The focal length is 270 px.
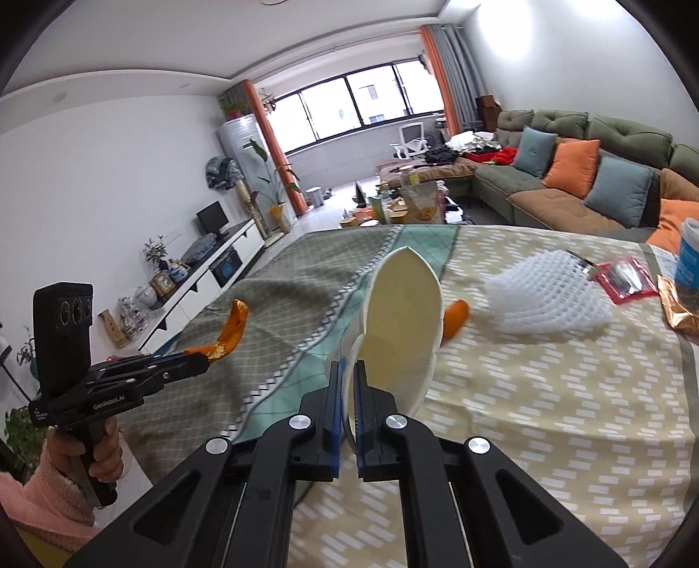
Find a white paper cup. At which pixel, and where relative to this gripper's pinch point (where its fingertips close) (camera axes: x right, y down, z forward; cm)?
(402, 323), offset (3.0, -2.4, 1.5)

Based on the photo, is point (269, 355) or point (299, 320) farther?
point (299, 320)

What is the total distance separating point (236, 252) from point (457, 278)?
241.7cm

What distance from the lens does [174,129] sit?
1.98m

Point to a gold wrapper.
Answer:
(677, 306)

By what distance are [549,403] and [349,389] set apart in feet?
0.43

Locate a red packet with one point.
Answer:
(625, 280)

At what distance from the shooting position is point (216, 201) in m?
2.63

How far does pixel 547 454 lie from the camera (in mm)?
100

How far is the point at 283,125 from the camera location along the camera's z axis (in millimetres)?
3989

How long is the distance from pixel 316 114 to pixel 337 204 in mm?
2043

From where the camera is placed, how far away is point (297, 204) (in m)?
3.49

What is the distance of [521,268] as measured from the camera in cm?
19.0

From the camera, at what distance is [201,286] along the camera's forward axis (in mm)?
1855

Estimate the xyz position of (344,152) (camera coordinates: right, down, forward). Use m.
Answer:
(-0.008, -2.523, 4.087)

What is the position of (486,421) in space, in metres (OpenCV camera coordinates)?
(0.086, 0.073, 0.134)

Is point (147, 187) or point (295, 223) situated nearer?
point (147, 187)

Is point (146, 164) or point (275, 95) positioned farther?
point (275, 95)

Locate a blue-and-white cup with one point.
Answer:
(690, 258)

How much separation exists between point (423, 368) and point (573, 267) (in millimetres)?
181

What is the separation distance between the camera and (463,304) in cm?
20.6
